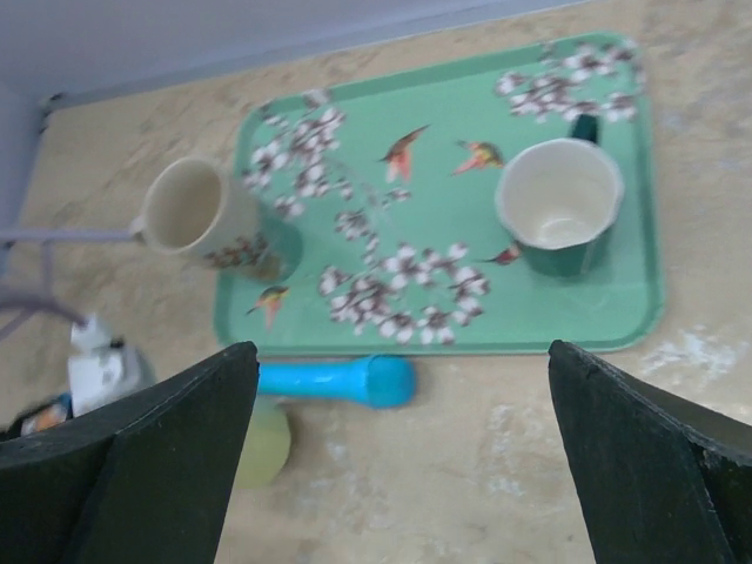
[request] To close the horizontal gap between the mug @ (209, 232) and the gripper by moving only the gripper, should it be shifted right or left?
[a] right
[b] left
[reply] b
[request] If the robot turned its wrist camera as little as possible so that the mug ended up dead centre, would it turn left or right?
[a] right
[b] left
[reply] b
